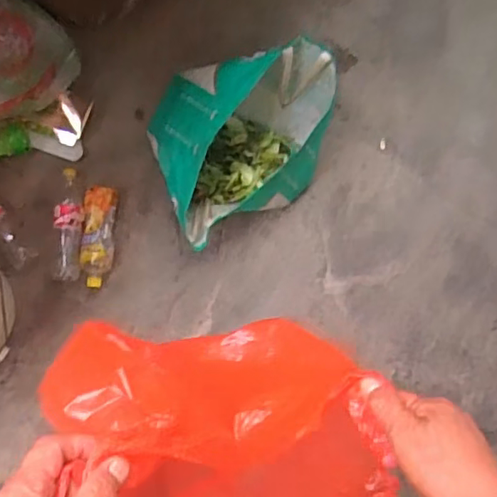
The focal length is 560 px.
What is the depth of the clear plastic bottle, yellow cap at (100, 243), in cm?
121.0
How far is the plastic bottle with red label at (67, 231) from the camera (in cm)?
120.5
